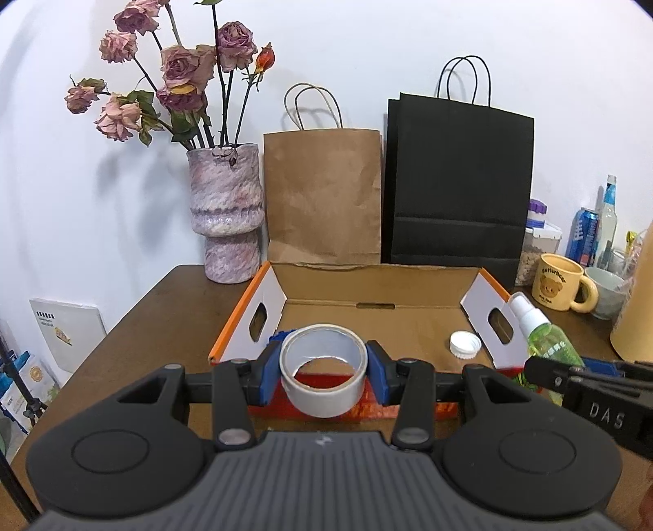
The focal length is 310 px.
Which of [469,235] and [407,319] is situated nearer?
[407,319]

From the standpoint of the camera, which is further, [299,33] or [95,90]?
[299,33]

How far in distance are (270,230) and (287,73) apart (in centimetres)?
31.0

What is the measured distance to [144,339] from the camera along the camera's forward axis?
373 millimetres

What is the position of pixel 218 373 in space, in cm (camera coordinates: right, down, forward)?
(-3.5, 3.3, 9.1)

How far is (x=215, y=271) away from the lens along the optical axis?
0.53 metres

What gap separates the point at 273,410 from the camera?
263 millimetres

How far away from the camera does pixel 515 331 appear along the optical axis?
30.8 cm

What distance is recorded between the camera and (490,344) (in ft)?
1.14

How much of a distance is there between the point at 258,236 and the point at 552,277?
565 millimetres

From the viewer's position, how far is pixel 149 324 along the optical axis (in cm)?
40.8

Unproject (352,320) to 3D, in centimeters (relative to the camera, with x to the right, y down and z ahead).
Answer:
(3.9, 6.8, 43.4)

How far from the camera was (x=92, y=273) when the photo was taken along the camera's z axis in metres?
0.68

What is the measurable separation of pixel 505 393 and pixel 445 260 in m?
0.45

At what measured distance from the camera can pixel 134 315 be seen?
427 mm

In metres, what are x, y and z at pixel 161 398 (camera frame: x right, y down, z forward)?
(-0.046, 0.035, 0.071)

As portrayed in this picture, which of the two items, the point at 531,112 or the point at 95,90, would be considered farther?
the point at 531,112

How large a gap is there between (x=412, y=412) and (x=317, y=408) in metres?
0.07

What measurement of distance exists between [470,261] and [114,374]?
0.58 meters

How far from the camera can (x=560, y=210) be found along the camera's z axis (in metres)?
0.56

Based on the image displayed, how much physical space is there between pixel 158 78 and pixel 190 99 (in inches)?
10.90

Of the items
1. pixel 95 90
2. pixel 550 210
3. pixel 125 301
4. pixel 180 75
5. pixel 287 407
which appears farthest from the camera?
pixel 125 301

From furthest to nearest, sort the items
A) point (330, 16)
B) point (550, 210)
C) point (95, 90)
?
point (550, 210), point (330, 16), point (95, 90)
